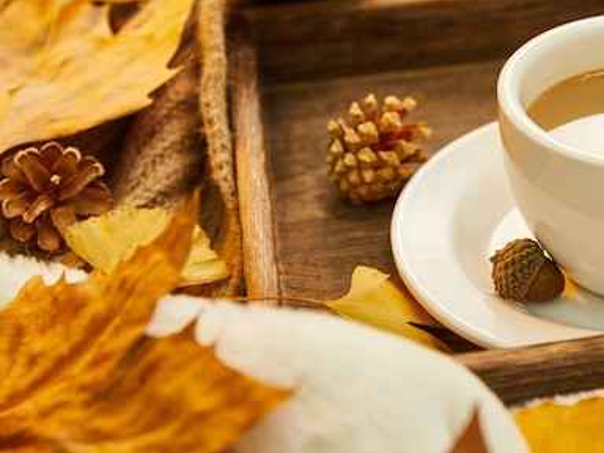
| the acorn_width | 19mm |
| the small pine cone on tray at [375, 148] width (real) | 35mm |
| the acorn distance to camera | 562mm |
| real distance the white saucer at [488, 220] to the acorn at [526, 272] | 50mm |
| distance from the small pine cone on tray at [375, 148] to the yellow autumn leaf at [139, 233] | 90mm |
